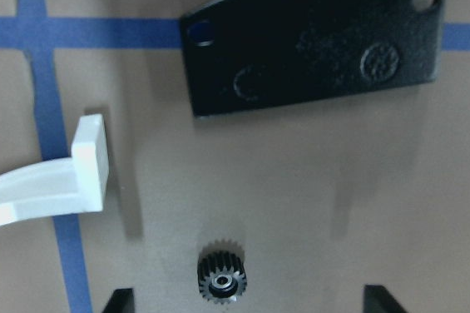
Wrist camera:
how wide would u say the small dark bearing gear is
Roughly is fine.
About 2 cm
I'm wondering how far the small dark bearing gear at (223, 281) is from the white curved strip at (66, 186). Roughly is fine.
About 8 cm
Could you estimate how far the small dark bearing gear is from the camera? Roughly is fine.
About 17 cm
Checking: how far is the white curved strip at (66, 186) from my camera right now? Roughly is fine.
About 13 cm
